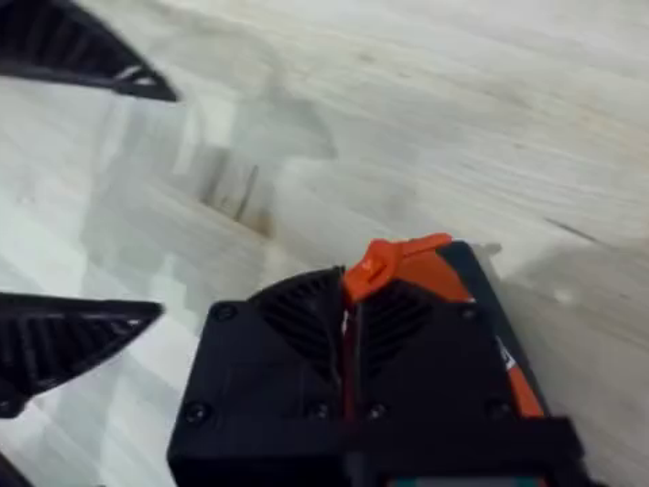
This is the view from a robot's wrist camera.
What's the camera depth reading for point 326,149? about 34.8 cm
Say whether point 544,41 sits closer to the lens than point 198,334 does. yes
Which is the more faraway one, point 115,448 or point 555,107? point 115,448
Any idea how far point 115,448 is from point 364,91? about 33.5 cm
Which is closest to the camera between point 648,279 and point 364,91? point 648,279
